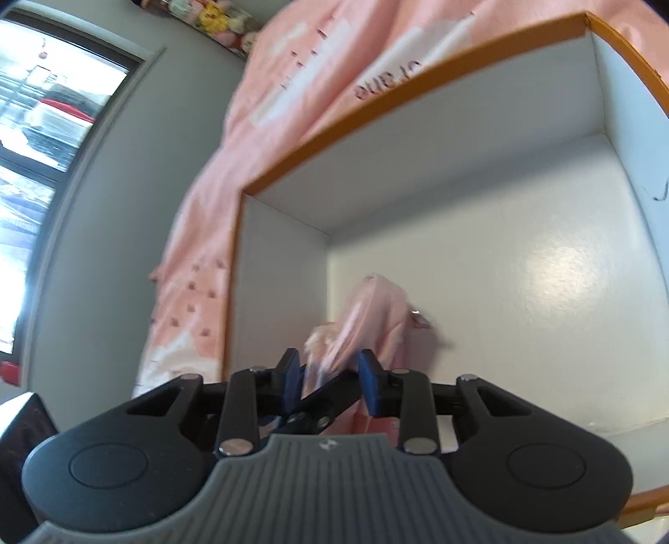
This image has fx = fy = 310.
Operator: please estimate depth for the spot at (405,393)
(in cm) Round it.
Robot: 8 centimetres
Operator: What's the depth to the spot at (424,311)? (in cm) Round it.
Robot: 24 centimetres
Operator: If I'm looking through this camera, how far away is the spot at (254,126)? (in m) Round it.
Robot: 0.44 metres
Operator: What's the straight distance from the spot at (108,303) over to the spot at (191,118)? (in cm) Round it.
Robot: 99 centimetres
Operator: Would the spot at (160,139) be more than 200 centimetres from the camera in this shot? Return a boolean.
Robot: False
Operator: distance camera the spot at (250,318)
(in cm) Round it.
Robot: 21 centimetres
